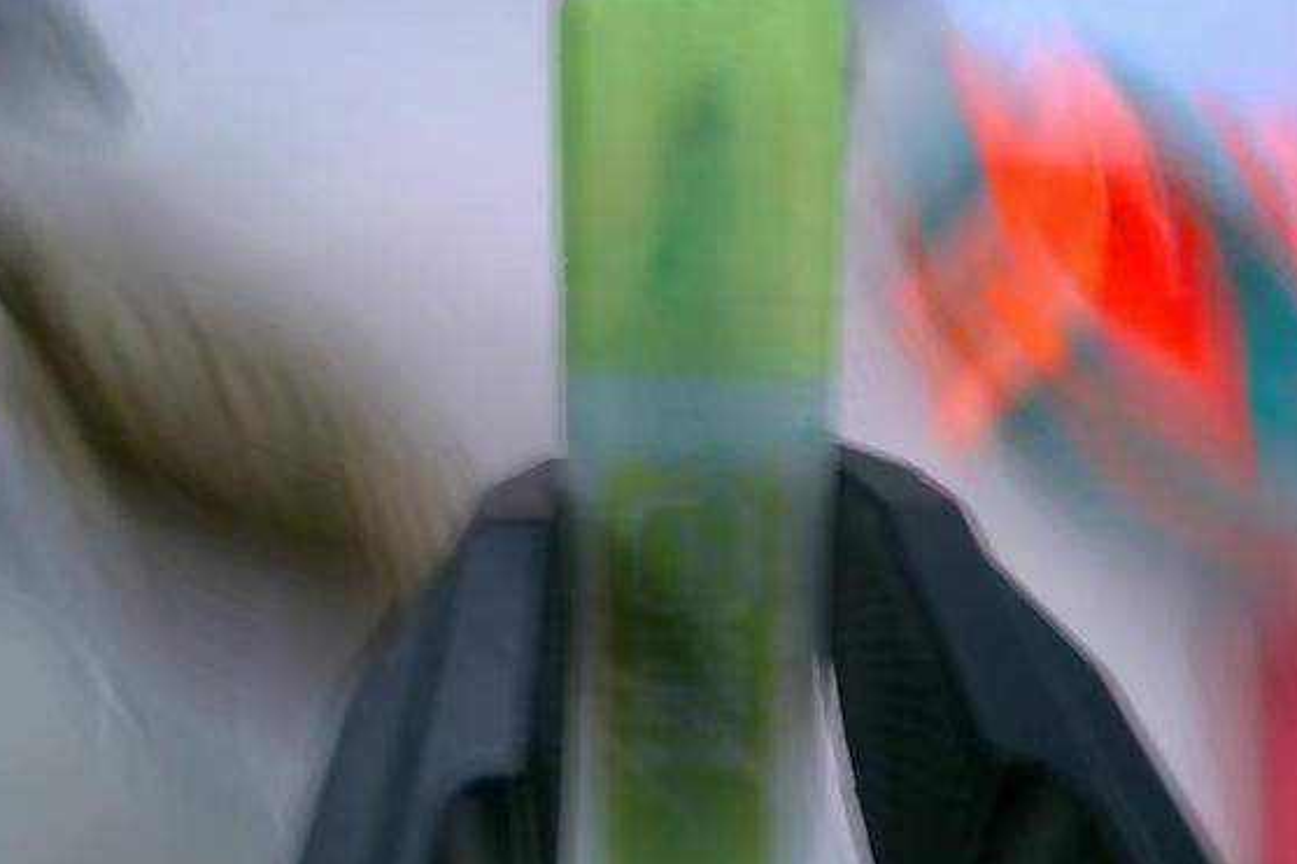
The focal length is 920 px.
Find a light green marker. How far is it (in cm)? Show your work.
Location: (702, 82)
Edges: (568, 464), (828, 464)
Apparent span = 828 − 568 = 260 px
Actual span ≈ 2.4 cm
Distance from the camera = focal length × actual span / apparent span = 920 × 2.4 / 260 = 8.5 cm
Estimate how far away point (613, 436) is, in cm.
8.3
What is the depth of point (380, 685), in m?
0.06
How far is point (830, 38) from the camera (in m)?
0.08
